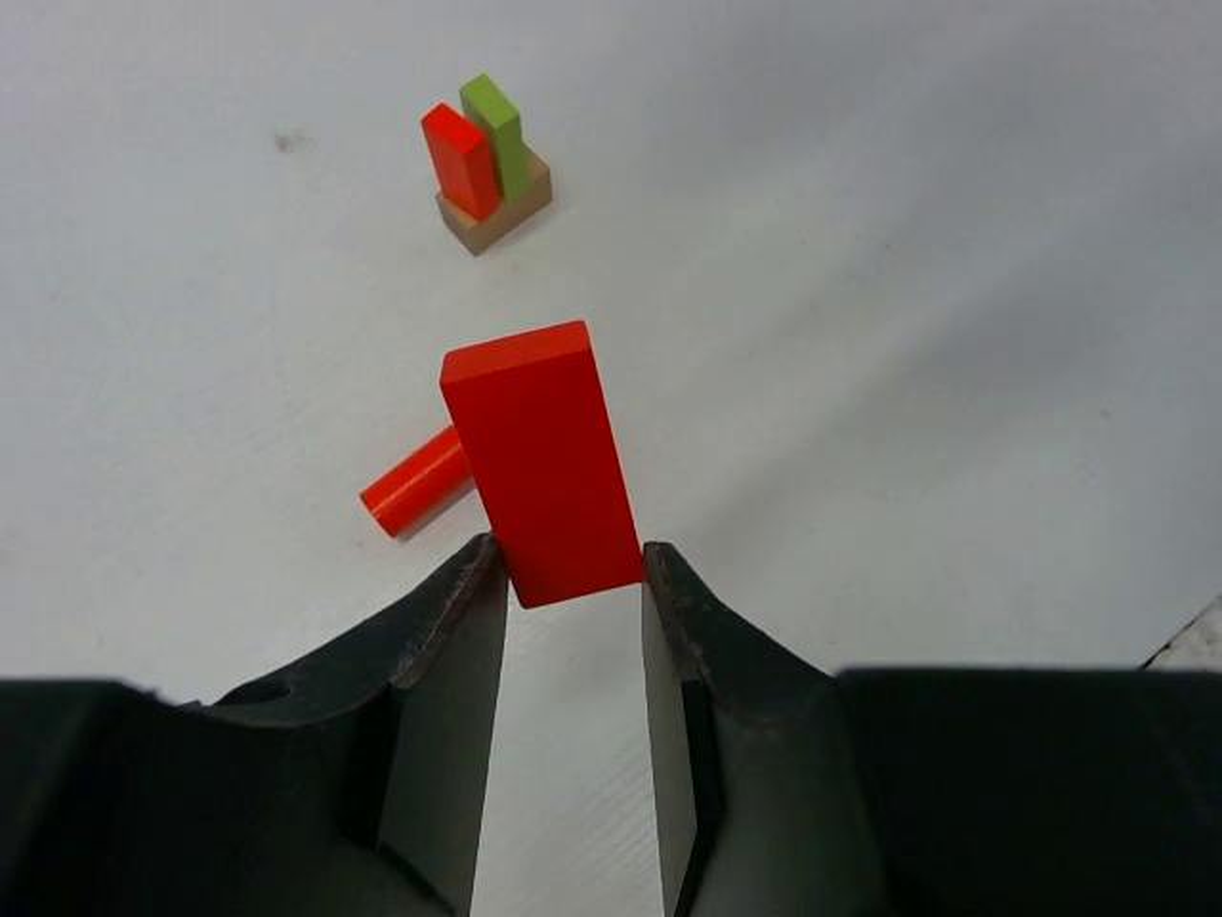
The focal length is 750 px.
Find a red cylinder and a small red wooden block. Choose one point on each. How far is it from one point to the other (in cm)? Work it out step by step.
Red cylinder: at (413, 488), depth ≈ 30.9 cm
Small red wooden block: at (524, 392), depth ≈ 11.9 cm
Offset in the image plane ≈ 6.9 cm
Depth offset = 30.9 - 11.9 = 19.0 cm
Total distance = sqrt(offset in the image plane^2 + depth offset^2) = sqrt(6.9^2 + 19.0^2) = 20.2 cm
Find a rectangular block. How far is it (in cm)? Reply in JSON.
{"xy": [485, 104], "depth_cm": 29.6}
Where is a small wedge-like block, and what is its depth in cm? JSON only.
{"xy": [478, 234], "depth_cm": 34.7}
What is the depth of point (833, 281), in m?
0.365
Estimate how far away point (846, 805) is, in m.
0.036
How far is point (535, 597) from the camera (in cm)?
14.1
